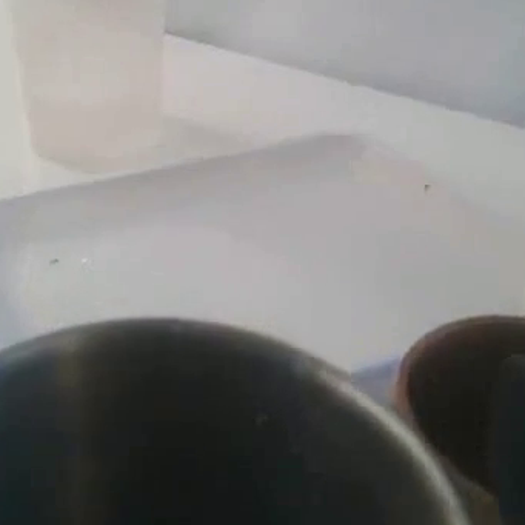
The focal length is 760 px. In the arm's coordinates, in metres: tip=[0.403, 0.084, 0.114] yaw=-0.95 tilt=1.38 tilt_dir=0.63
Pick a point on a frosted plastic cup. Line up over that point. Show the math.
Frosted plastic cup: at (90, 26)
Spot straight below the gripper: (186, 438)
Error right in the picture ≈ -0.048 m
Error up in the picture ≈ 0.335 m
Picture right, in the arm's axes = (cos(yaw), sin(yaw)) = (cos(-0.95), sin(-0.95)) = (0.582, -0.813)
Picture up, in the arm's axes = (-sin(yaw), cos(yaw)) = (0.813, 0.582)
Move = error right × picture right + error up × picture up = -0.048 × (0.582, -0.813) + 0.335 × (0.813, 0.582) = (0.244, 0.234) m
New position = tip + move = (0.403, 0.084) + (0.244, 0.234) = (0.647, 0.318) m
Distance to move = √(0.244² + 0.234²) = 0.338 m
Lined up before moving (within 0.02 m)? 0.338 ≥ 0.02, so no
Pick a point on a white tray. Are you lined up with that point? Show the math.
White tray: at (273, 245)
Spot straight below the gripper: (186, 438)
Error right in the picture ≈ 0.043 m
Error up in the picture ≈ 0.226 m
Picture right, in the arm's axes = (cos(yaw), sin(yaw)) = (cos(-0.95), sin(-0.95)) = (0.582, -0.813)
Picture up, in the arm's axes = (-sin(yaw), cos(yaw)) = (0.813, 0.582)
Move = error right × picture right + error up × picture up = 0.043 × (0.582, -0.813) + 0.226 × (0.813, 0.582) = (0.209, 0.097) m
New position = tip + move = (0.403, 0.084) + (0.209, 0.097) = (0.612, 0.181) m
Distance to move = √(0.209² + 0.097²) = 0.230 m
Lined up (within 0.02 m)? 0.230 ≥ 0.02, so no
